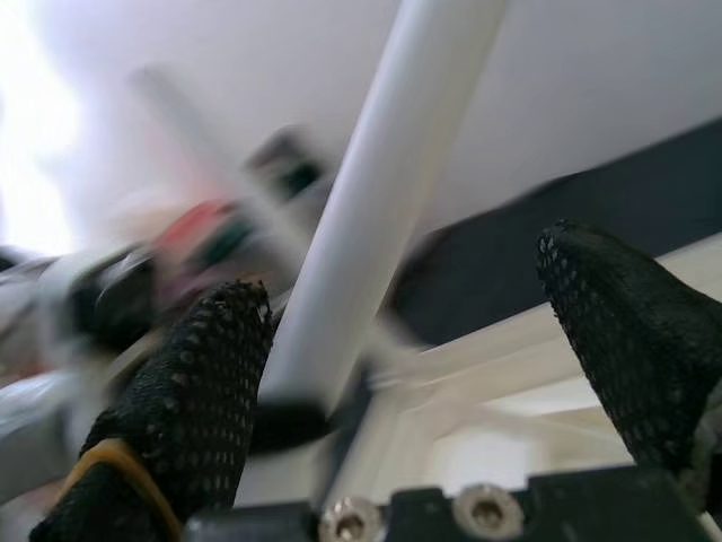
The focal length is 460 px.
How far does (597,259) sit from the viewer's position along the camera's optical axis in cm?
8.1

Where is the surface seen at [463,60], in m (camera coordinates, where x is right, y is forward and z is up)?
(0.033, 0.150, 0.068)

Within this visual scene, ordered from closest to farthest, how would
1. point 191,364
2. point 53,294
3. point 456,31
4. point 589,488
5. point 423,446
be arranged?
point 589,488 < point 191,364 < point 456,31 < point 53,294 < point 423,446

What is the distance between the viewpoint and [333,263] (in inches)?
7.34

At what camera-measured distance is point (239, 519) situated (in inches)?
2.16

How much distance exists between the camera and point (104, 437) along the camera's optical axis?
0.06m

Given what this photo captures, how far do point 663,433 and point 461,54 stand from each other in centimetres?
12.5

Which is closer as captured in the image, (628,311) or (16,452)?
(628,311)

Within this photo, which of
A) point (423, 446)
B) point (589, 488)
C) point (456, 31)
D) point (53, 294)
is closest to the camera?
point (589, 488)

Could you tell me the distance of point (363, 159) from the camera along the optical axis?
0.544ft

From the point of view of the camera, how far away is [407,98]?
151 mm

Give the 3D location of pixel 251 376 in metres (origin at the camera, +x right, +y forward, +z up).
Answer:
(-0.022, 0.090, -0.022)

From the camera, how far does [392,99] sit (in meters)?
0.15

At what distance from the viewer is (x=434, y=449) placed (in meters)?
0.35

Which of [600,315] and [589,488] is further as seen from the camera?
[600,315]

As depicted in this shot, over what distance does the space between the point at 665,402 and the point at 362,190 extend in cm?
12.8

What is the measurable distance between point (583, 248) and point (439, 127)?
3.44 inches

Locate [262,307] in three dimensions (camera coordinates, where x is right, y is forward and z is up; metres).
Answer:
(-0.022, 0.099, -0.009)

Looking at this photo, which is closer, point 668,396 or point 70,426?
point 668,396

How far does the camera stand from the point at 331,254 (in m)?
0.19

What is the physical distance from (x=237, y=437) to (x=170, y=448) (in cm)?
1.7

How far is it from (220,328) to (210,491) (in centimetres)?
2.7

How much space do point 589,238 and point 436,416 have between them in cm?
32.3
